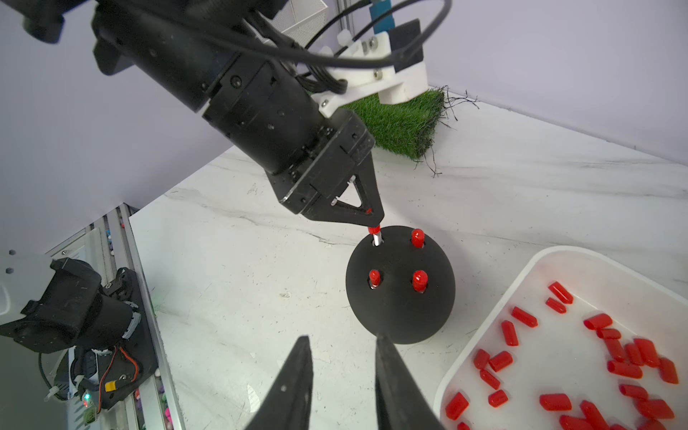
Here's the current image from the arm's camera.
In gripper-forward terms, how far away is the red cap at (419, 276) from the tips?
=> The red cap at (419, 276) is 10 centimeters ahead.
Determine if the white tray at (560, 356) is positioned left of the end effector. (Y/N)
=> N
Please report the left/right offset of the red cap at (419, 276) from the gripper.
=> Looks like 7 centimeters to the right.
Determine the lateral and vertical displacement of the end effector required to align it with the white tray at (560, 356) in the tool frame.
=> You'd move 23 centimeters to the right and 15 centimeters down.
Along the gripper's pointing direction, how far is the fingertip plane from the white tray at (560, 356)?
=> Roughly 10 centimeters.
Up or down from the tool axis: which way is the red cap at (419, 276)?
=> To aim directly at the red cap at (419, 276), the end effector must shift, in its own frame, down.
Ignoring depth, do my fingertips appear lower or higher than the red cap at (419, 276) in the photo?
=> In the photo, the fingertips appear lower than the red cap at (419, 276).
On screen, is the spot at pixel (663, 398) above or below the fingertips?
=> In the photo, the spot at pixel (663, 398) is below the fingertips.
